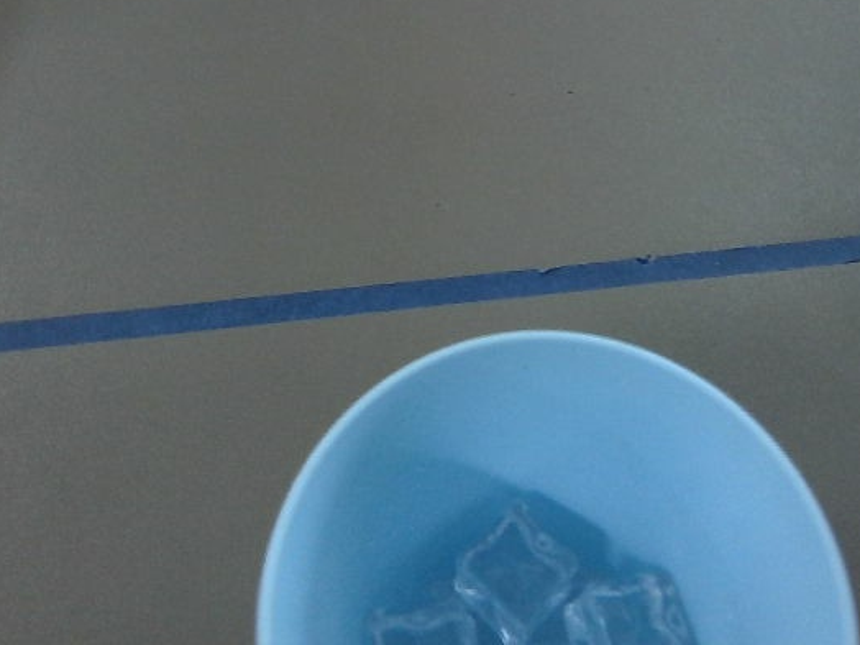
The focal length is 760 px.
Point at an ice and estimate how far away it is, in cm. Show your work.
Position in the image: (507, 570)
Edges: (479, 614), (553, 540)
Apparent span = √((553 - 479)² + (614 - 540)²) = 105 px
Physical span ≈ 2.3 cm
Depth = focal length · physical span / apparent span = 760 · 2.3 / 105 = 16.6 cm
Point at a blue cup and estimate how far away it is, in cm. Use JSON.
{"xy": [634, 457], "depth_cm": 16.5}
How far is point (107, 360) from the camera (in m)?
0.213
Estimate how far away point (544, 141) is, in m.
0.265
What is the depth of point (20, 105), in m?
0.272
